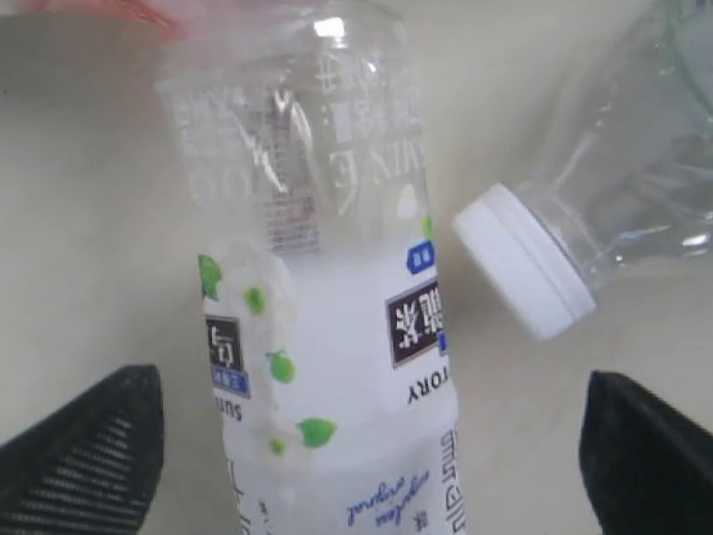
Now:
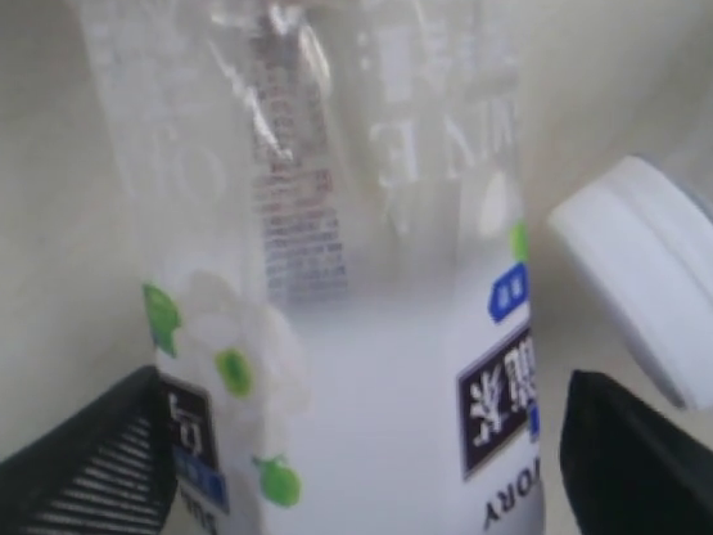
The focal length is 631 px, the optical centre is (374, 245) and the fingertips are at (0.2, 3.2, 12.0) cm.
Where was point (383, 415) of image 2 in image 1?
[342, 323]
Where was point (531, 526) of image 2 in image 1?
[442, 409]
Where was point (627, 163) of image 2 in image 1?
[494, 188]
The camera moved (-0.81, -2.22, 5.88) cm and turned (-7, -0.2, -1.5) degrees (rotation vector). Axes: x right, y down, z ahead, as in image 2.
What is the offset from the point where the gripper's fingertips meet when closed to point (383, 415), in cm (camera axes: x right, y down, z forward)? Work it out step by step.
In image 1: (342, 323)
Lens distortion: small
Without the rotation = (342, 323) rotated by (7, 0.2, 1.5) degrees = (343, 245)
Disparity in y = 245 - 415 = -170 px
Pixels from centre = 245 - 245 = 0 px
Depth = (focal length * move down - pixels from centre * move ahead) / disparity = (631 * (-2.22) - 0 * 5.88) / (-170) = (-1400.82 - 0) / (-170) = -1400.82 / (-170) = 8.2 cm
Right of the camera = (x - centre x) * depth / focal length = (383 - 374) * 8.2 / 631 = 0.1 cm
Down from the camera = (y - centre y) * depth / focal length = (415 - 245) * 8.2 / 631 = 2.2 cm
Offset = (right, down, depth) - fingertips = (0.1, 2.2, 8.2) - (0.2, 3.2, 12.0) = (-0.1, -1.0, -3.8) cm
Between the fingers? no
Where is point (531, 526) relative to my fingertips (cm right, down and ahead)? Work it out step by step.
In image 1: (442, 409)
Lens distortion: small
Without the rotation = (442, 409) rotated by (7, 0.2, 1.5) degrees = (439, 331)
Disparity in y = 331 - 526 = -195 px
Pixels from centre = 331 - 245 = 86 px
Depth = (focal length * move down - pixels from centre * move ahead) / disparity = (631 * (-2.22) - 86 * 5.88) / (-195) = (-1400.82 - 505.68) / (-195) = -1906.5 / (-195) = 9.8 cm
Right of the camera = (x - centre x) * depth / focal length = (531 - 374) * 9.8 / 631 = 2.4 cm
Down from the camera = (y - centre y) * depth / focal length = (526 - 245) * 9.8 / 631 = 4.4 cm
Offset = (right, down, depth) - fingertips = (2.4, 4.4, 9.8) - (0.2, 3.2, 12.0) = (2.2, 1.2, -2.2) cm
Between the fingers? maybe
